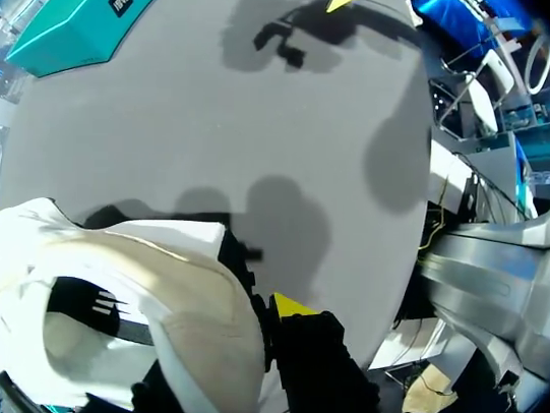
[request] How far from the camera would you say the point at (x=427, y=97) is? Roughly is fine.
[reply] 32 cm
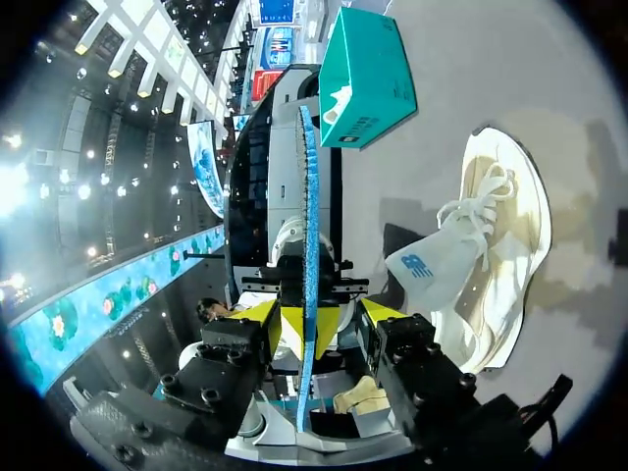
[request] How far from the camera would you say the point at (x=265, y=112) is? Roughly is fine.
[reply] 240 cm
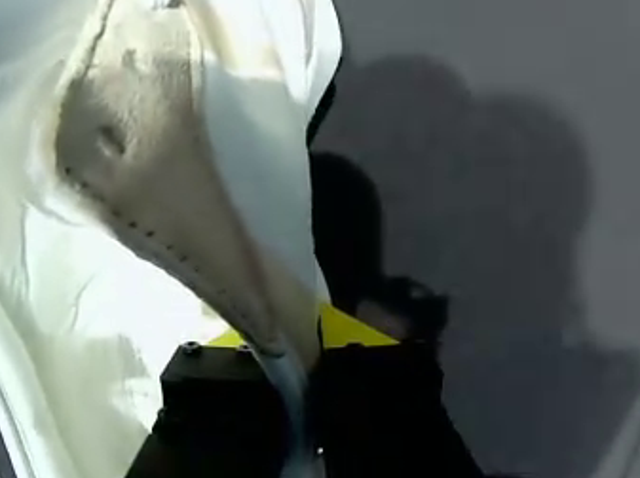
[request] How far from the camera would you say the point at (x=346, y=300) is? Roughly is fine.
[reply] 20 cm
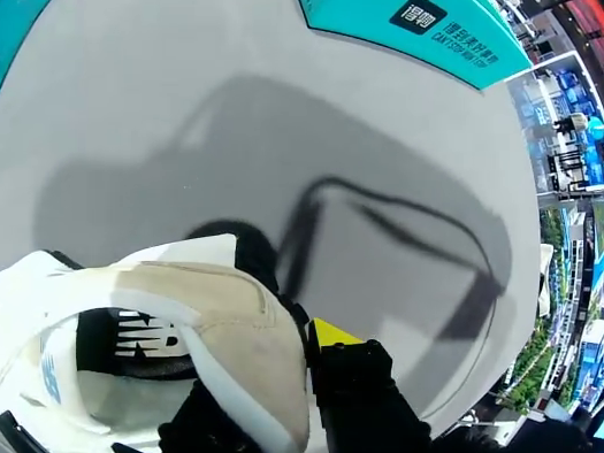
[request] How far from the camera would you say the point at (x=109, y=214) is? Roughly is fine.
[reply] 14 cm
